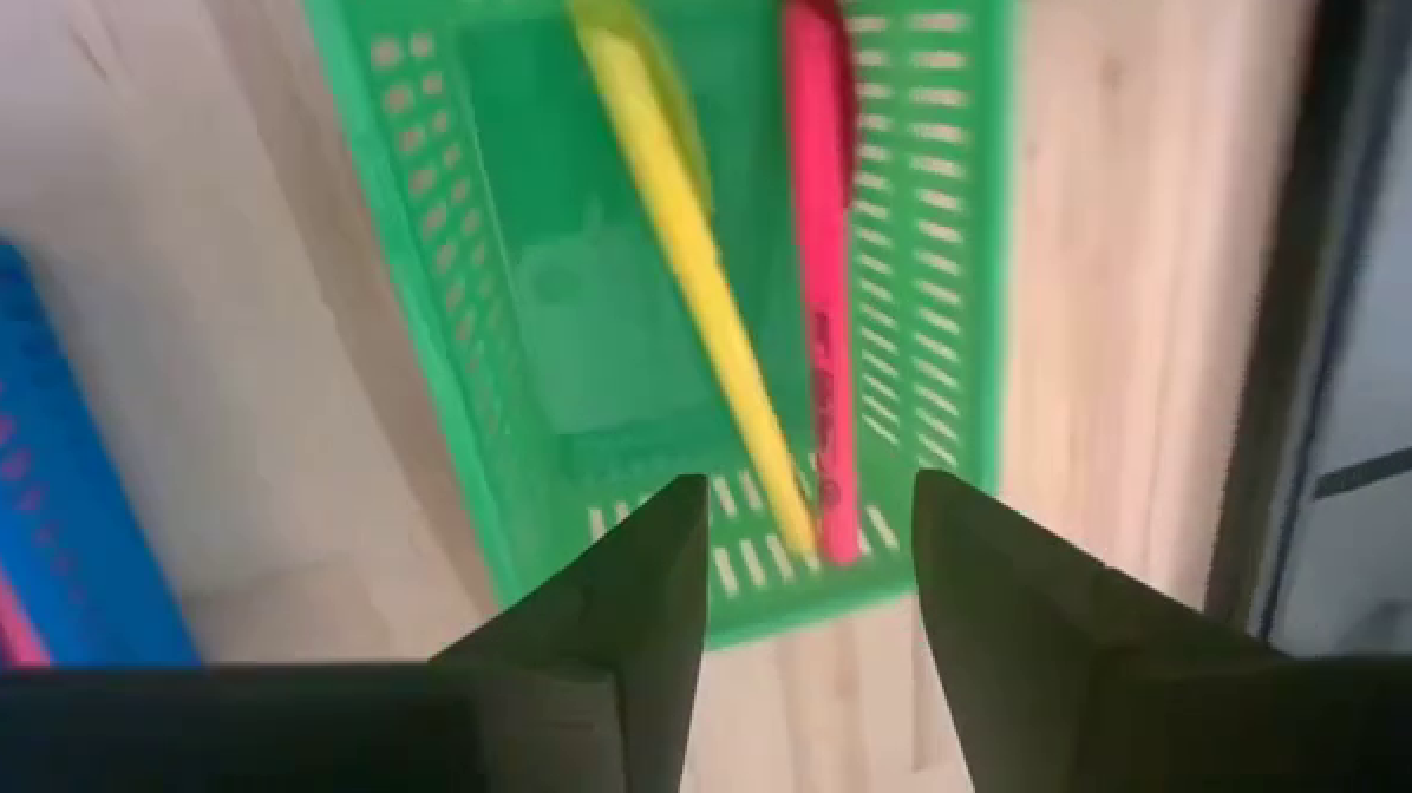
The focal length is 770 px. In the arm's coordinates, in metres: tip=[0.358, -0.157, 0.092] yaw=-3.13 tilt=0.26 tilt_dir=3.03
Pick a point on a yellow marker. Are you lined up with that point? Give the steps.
Yellow marker: pixel (678, 251)
Where the gripper would land: (704, 334)
Gap right in the picture ~ -0.004 m
Gap up in the picture ~ 0.018 m
Picture right, in the arm's axes = (cos(yaw), sin(yaw)) = (cos(-3.13), sin(-3.13)) = (-1.000, -0.012)
Picture up, in the arm's axes = (-sin(yaw), cos(yaw)) = (0.012, -1.000)
Move = gap right * picture right + gap up * picture up = -0.004 * (-1.000, -0.012) + 0.018 * (0.012, -1.000) = (0.004, -0.018) m
Target = tip + move = (0.358, -0.157) + (0.004, -0.018) = (0.362, -0.175) m
Distance to move = sqrt(0.004**2 + (-0.018)**2) = 0.018 m
Lined up (within 0.02 m)? 0.018 < 0.02, so yes
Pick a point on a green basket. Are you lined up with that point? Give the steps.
Green basket: pixel (487, 298)
Where the gripper would land: (704, 334)
Gap right in the picture ~ -0.046 m
Gap up in the picture ~ 0.011 m
Picture right, in the arm's axes = (cos(yaw), sin(yaw)) = (cos(-3.13), sin(-3.13)) = (-1.000, -0.012)
Picture up, in the arm's axes = (-sin(yaw), cos(yaw)) = (0.012, -1.000)
Move = gap right * picture right + gap up * picture up = -0.046 * (-1.000, -0.012) + 0.011 * (0.012, -1.000) = (0.046, -0.010) m
Target = tip + move = (0.358, -0.157) + (0.046, -0.010) = (0.404, -0.167) m
Distance to move = sqrt(0.046**2 + (-0.010)**2) = 0.047 m
Lined up (within 0.02 m)? 0.047 >= 0.02, so no
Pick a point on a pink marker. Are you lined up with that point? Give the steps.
Pink marker: pixel (818, 225)
Where the gripper would land: (704, 334)
Gap right in the picture ~ 0.027 m
Gap up in the picture ~ 0.024 m
Picture right, in the arm's axes = (cos(yaw), sin(yaw)) = (cos(-3.13), sin(-3.13)) = (-1.000, -0.012)
Picture up, in the arm's axes = (-sin(yaw), cos(yaw)) = (0.012, -1.000)
Move = gap right * picture right + gap up * picture up = 0.027 * (-1.000, -0.012) + 0.024 * (0.012, -1.000) = (-0.027, -0.024) m
Target = tip + move = (0.358, -0.157) + (-0.027, -0.024) = (0.331, -0.181) m
Distance to move = sqrt((-0.027)**2 + (-0.024)**2) = 0.036 m
Lined up (within 0.02 m)? 0.036 >= 0.02, so no
